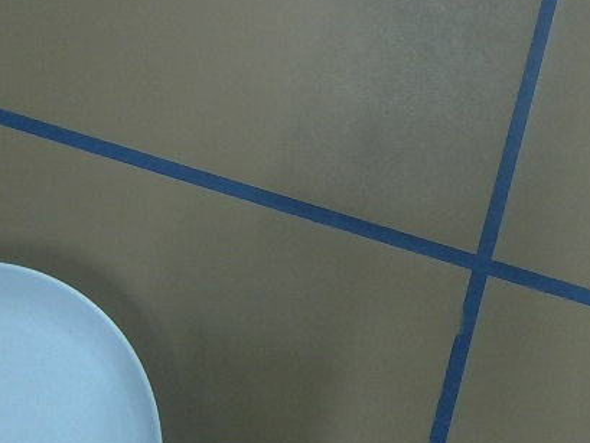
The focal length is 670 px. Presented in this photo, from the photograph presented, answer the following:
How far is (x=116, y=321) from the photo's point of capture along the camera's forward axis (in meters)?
0.417

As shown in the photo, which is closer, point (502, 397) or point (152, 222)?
point (502, 397)

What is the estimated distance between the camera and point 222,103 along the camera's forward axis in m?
0.439

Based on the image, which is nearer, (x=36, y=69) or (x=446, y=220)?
(x=446, y=220)

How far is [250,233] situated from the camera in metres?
0.423

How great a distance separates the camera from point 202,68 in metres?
0.445

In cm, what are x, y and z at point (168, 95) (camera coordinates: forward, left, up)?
(44.2, 8.4, 8.3)

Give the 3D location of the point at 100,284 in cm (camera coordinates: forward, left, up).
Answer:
(42.1, 11.9, -3.8)

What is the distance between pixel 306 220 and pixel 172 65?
5.46 inches

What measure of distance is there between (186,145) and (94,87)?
0.244 feet

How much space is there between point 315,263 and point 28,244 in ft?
0.585

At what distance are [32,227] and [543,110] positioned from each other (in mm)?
337

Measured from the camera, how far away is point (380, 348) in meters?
0.406

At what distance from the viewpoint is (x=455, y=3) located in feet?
1.466

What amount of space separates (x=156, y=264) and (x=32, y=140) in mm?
117

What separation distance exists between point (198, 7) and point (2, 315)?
232 mm

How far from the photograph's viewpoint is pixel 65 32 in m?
0.453

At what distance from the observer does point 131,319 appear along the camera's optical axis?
0.417 m

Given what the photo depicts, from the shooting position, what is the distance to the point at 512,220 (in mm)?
417

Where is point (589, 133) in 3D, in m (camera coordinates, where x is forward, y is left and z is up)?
(0.426, -0.194, 0.058)
